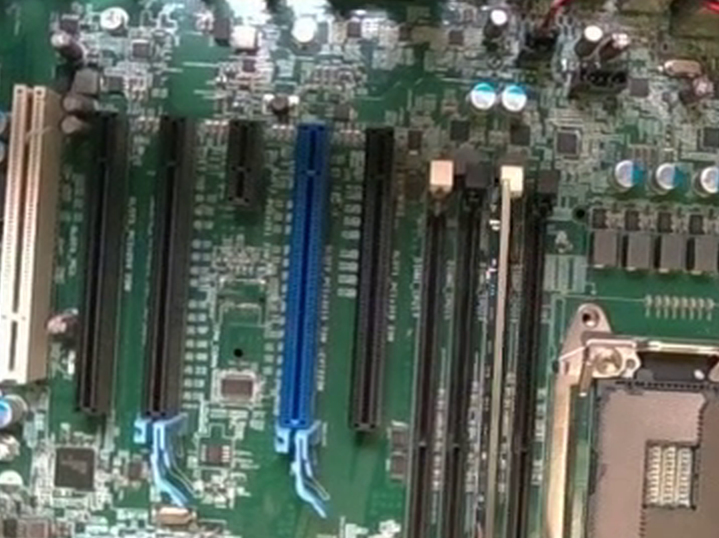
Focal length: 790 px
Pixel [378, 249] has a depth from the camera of 23.9 cm.
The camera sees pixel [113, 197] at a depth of 24.3 cm.
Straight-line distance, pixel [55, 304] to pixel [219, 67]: 8.8 cm.
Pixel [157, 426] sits 23.3 cm from the camera.
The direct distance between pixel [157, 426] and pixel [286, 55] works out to 11.8 cm.
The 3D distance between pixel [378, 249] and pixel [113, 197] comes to 8.1 cm.
